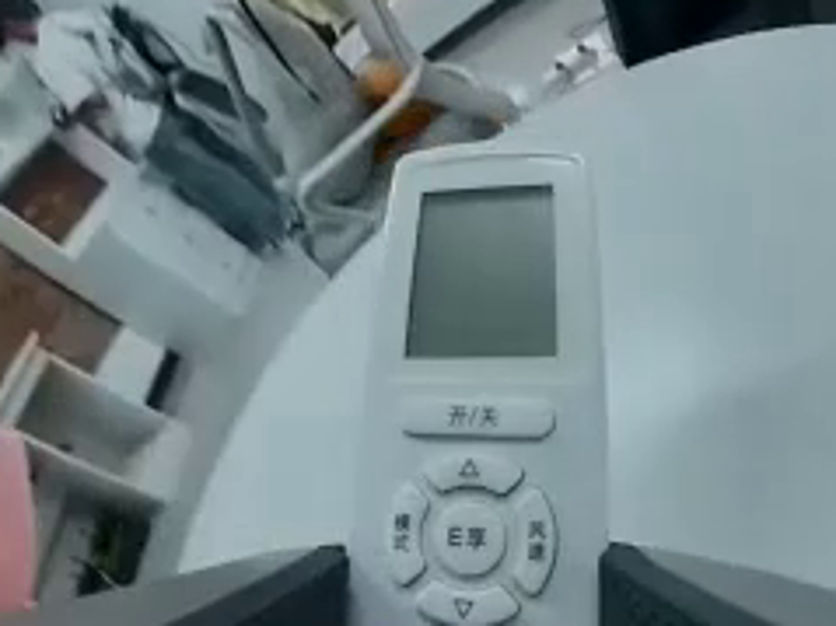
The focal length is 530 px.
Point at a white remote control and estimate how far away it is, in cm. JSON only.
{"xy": [480, 487], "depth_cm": 9.4}
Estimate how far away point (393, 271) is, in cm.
10.6
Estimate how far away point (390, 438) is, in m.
0.098
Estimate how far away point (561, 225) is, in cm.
10.6
